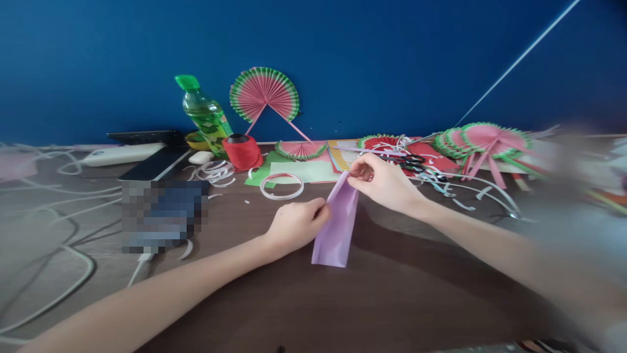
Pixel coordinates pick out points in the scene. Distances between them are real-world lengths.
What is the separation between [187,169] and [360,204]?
1.306 ft

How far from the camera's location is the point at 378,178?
206mm

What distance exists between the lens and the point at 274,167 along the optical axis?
1.222 feet

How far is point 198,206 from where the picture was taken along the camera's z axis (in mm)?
307

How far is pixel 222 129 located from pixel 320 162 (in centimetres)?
23.6

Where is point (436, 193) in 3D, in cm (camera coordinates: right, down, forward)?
(26.0, 4.2, 31.5)

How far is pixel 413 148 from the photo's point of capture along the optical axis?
40.5cm

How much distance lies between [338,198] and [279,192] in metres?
0.132

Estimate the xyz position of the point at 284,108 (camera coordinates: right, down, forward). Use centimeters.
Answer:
(-5.4, -21.4, 36.1)

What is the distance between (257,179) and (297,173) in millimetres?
89

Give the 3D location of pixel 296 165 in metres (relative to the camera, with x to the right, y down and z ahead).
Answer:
(-0.027, -0.042, 0.379)

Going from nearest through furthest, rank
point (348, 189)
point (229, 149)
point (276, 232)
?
1. point (276, 232)
2. point (348, 189)
3. point (229, 149)

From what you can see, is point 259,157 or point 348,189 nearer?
point 348,189

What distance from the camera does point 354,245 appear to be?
0.725 feet

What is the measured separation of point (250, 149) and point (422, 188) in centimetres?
37.7

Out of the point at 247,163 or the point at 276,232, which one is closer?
the point at 276,232

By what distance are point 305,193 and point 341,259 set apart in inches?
6.18

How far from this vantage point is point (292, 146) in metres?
0.421

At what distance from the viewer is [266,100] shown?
34.1cm

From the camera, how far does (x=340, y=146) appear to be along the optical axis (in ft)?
1.431

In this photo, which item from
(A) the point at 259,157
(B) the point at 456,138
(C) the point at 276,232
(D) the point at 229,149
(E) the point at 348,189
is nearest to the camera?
(C) the point at 276,232

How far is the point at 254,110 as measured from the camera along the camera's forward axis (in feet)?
1.184

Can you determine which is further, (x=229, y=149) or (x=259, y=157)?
(x=259, y=157)
